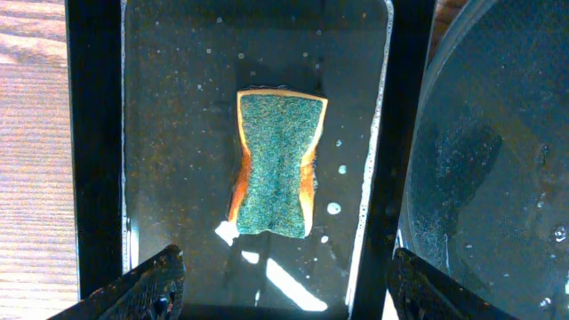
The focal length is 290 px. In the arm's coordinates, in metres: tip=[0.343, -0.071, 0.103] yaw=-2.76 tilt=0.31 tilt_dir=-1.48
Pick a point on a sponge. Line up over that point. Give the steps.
Sponge: pixel (281, 114)
Spot straight below the gripper: (272, 195)
Gap right in the image ≈ 0.004 m
Gap up in the image ≈ 0.048 m
Image right, in the arm's axes = (cos(yaw), sin(yaw)) = (cos(-2.76), sin(-2.76)) = (-0.928, -0.372)
Image up, in the arm's axes = (-sin(yaw), cos(yaw)) = (0.372, -0.928)
Move = gap right × image right + gap up × image up = 0.004 × (-0.928, -0.372) + 0.048 × (0.372, -0.928) = (0.014, -0.046) m
Target = tip + move = (0.343, -0.071) + (0.014, -0.046) = (0.357, -0.117) m
Length of the move = √(0.014² + (-0.046)²) = 0.048 m
Lined up already (within 0.02 m)? 0.048 ≥ 0.02, so no
